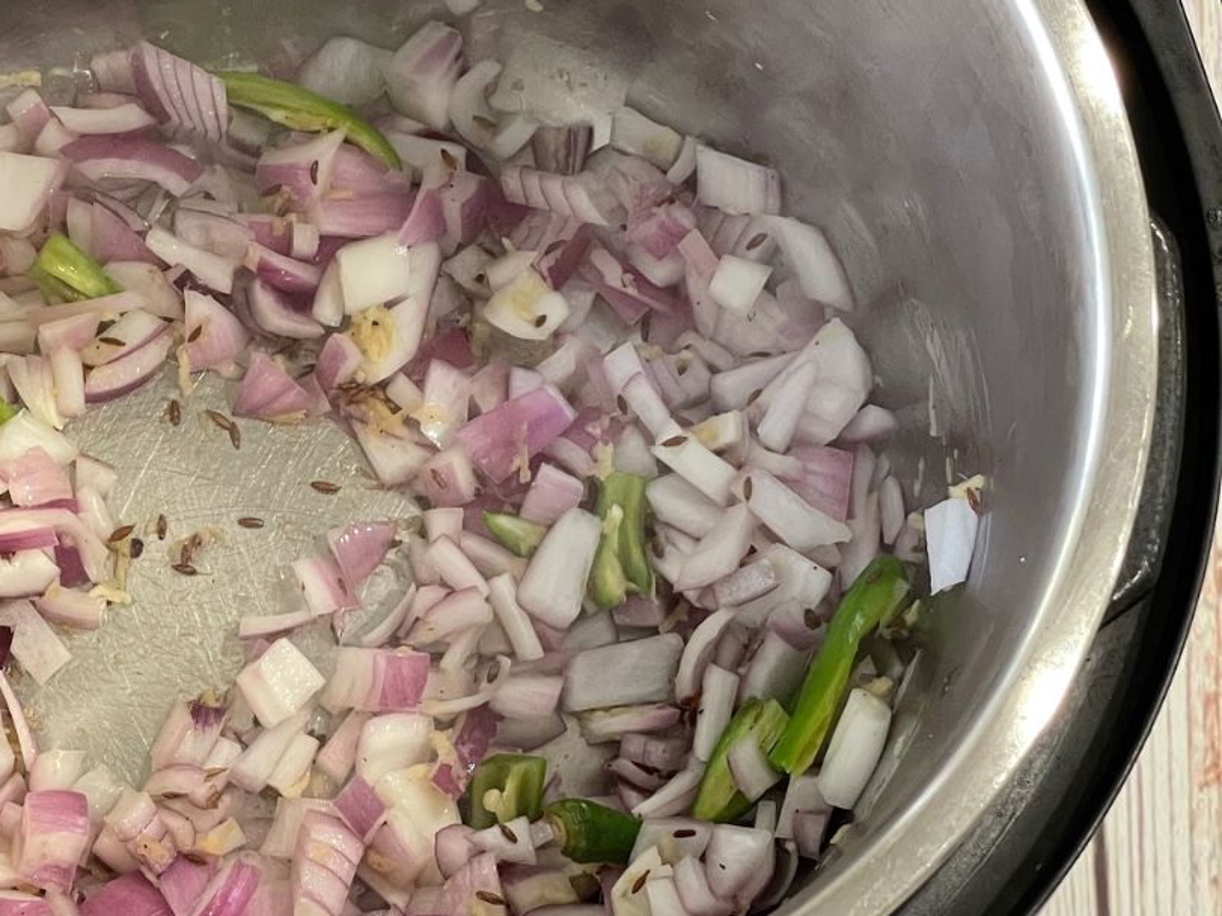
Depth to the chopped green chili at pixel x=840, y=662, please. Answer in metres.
approx. 0.384m
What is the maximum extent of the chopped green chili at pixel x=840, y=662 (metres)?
approx. 0.037m
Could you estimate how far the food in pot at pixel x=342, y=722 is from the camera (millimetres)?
approx. 411mm
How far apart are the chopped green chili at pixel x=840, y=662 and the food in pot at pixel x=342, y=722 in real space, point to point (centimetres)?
approx. 8.2cm
